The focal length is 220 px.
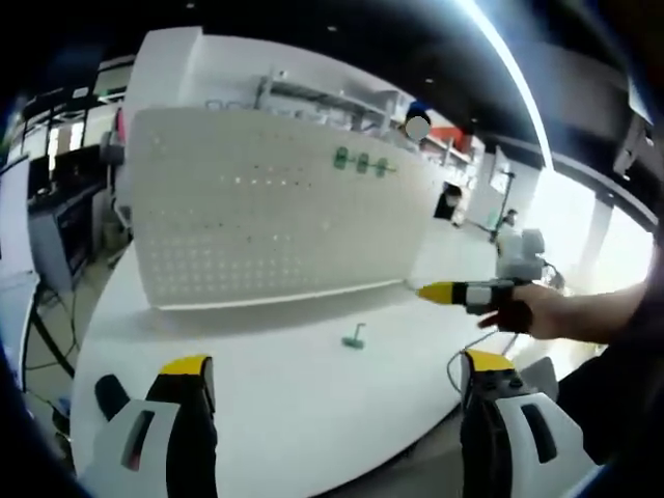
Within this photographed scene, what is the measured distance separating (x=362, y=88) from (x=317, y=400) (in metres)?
3.434

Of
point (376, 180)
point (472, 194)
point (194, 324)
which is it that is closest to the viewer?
point (194, 324)

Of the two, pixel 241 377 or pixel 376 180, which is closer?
pixel 241 377

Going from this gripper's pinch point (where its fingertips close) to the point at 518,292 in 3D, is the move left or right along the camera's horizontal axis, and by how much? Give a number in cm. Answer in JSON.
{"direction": "right", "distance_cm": 23.7}

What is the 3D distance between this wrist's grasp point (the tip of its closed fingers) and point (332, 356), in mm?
273

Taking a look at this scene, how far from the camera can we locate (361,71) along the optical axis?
7.706ft

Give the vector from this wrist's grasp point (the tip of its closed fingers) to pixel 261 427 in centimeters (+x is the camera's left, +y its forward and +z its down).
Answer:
(9.5, 8.9, 18.1)

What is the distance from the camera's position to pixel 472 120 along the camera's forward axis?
306.6 centimetres

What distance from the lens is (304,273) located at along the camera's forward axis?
0.468 m

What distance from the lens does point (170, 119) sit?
0.686ft

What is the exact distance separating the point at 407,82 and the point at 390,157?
328.9 centimetres

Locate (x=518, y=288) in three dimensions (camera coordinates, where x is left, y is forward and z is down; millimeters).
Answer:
(-235, 209, 46)

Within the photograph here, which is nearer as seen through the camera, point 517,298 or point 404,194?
point 517,298

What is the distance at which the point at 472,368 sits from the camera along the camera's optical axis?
7.7cm

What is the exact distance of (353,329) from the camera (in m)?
0.439

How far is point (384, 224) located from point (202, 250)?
15.66 inches

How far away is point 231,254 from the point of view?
36.6 centimetres

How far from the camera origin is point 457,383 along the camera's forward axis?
0.329m

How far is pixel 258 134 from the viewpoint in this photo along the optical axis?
0.292 meters

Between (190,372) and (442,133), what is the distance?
4.635 m

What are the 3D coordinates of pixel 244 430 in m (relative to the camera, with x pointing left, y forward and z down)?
(0.120, 0.202, 0.232)

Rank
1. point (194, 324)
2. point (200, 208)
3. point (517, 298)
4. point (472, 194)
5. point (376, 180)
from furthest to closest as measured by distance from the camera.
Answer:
point (472, 194), point (376, 180), point (194, 324), point (200, 208), point (517, 298)

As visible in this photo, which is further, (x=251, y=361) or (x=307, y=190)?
(x=307, y=190)

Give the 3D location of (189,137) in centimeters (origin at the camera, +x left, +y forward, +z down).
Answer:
(21.5, 24.0, -17.1)

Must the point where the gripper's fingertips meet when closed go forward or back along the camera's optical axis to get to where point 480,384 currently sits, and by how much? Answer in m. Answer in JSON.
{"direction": "back", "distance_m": 0.060}

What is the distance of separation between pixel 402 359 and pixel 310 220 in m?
0.322

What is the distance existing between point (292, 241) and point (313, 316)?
0.165 m
